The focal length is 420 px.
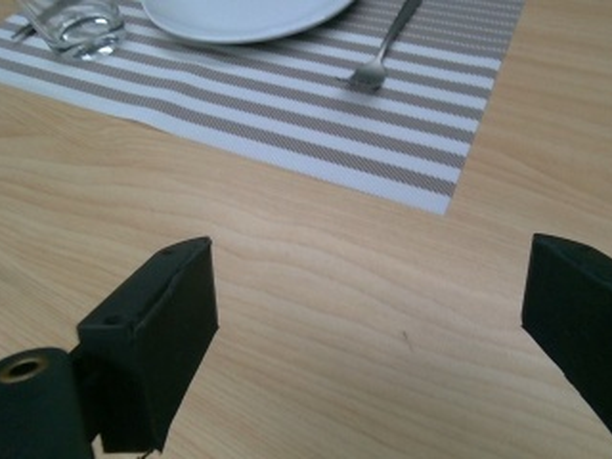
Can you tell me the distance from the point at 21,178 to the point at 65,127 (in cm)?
5.0

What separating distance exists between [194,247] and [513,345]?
0.160m

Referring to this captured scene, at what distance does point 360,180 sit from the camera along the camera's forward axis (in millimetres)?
250

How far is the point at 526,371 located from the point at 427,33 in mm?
266

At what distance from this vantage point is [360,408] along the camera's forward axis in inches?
7.08

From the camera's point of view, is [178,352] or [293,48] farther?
[293,48]

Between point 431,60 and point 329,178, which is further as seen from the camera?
point 431,60

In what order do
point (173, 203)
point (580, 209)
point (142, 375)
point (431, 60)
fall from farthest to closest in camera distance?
point (431, 60), point (173, 203), point (580, 209), point (142, 375)

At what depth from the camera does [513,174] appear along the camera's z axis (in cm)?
23.8

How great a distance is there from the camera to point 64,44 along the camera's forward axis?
1.193 feet

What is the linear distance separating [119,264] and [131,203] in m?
0.044

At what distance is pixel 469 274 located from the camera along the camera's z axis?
20.7 centimetres

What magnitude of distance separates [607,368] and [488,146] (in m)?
0.208

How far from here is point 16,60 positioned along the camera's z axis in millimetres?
373

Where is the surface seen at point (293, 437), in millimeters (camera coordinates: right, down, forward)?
(-5, 89, 177)

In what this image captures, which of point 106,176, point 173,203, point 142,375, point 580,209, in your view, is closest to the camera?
point 142,375

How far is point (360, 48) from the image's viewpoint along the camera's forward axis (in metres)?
0.325

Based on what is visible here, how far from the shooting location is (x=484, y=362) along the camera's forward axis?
18.3 cm

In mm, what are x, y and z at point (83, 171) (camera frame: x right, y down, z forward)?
(-147, -39, 286)

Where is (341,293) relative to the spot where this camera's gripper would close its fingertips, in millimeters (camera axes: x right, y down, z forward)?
(1, 24, 100)

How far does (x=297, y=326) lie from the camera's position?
0.205 meters

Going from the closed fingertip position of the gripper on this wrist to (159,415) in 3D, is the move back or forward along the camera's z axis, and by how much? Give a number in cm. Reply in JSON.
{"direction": "back", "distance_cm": 4.0}

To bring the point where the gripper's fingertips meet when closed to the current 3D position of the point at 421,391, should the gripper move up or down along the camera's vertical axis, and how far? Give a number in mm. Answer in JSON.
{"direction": "down", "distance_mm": 63}

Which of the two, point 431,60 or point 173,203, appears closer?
point 173,203

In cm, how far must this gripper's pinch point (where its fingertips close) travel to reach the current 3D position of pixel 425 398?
10.0

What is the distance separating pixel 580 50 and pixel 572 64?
19 millimetres

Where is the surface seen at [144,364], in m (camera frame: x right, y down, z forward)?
(-0.025, 0.021, 0.067)
